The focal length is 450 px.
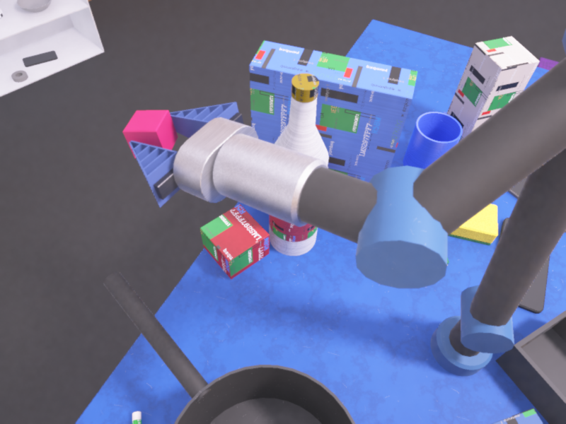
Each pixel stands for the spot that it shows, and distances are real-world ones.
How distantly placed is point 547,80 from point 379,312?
44.8cm

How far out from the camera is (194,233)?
166.1cm

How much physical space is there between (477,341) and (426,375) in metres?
0.11

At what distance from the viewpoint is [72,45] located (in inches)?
91.88

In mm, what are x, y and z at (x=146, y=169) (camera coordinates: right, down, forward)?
(-109, -34, 360)

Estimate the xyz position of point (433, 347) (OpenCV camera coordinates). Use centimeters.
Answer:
(20.4, 18.4, 61.2)

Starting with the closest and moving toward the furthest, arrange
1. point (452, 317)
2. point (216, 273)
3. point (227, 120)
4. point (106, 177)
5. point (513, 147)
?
point (513, 147) → point (227, 120) → point (452, 317) → point (216, 273) → point (106, 177)

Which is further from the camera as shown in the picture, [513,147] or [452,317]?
[452,317]

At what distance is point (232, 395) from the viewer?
537 millimetres

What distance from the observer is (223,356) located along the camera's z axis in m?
0.61

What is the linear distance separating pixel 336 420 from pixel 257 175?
1.056 feet

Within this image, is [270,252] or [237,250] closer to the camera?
[237,250]

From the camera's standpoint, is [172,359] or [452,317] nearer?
[172,359]

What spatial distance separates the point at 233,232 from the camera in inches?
26.21

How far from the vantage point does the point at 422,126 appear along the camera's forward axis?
2.635ft

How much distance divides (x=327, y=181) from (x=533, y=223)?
18.5 cm

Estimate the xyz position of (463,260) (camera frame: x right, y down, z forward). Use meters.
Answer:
(0.284, 0.077, 0.713)

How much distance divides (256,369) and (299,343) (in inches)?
5.55

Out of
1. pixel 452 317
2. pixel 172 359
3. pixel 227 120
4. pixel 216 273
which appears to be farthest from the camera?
pixel 216 273

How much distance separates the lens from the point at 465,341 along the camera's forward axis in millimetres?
532

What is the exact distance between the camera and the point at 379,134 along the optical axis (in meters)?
0.57

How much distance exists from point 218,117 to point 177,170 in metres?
0.07

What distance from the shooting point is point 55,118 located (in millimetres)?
2009
